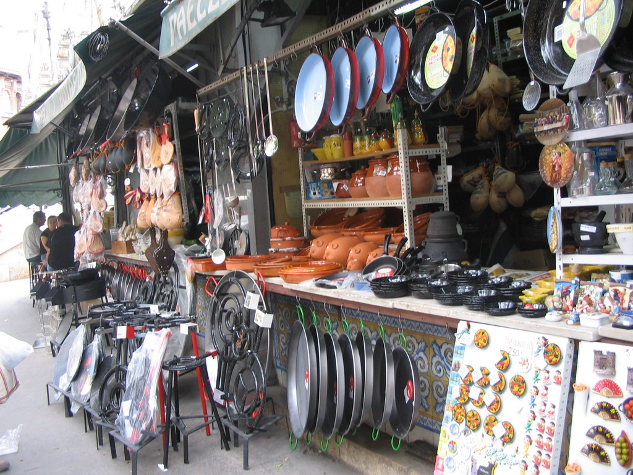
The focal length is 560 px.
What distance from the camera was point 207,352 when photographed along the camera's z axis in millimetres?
3557

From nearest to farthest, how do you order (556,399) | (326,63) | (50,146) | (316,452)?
(556,399), (326,63), (316,452), (50,146)

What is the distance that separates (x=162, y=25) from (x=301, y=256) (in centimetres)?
175

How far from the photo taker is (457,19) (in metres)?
2.47

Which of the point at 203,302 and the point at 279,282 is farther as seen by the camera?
the point at 203,302

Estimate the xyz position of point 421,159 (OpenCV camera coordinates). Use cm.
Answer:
(60, -45, 323)

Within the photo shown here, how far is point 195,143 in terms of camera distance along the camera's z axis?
5887 millimetres

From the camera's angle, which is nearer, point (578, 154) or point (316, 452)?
point (578, 154)

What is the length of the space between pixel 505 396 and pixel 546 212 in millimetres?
2825

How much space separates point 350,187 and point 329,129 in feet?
2.96

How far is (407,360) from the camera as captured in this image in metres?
2.65

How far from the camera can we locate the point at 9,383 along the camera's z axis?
11.8 ft

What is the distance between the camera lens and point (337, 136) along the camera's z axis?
3.86 metres

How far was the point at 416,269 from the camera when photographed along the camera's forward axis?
2.68m

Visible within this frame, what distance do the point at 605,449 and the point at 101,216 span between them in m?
6.49

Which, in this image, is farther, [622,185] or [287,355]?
[287,355]

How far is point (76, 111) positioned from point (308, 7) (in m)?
4.42

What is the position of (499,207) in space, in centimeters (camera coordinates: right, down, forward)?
(150, -25, 459)

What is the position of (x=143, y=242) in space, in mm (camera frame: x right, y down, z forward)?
(-1872, 57, 6051)

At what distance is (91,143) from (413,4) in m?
4.00

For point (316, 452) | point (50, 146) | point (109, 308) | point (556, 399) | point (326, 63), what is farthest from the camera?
point (50, 146)

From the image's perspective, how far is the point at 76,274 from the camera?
662 cm

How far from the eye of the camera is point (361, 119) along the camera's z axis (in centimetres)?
310
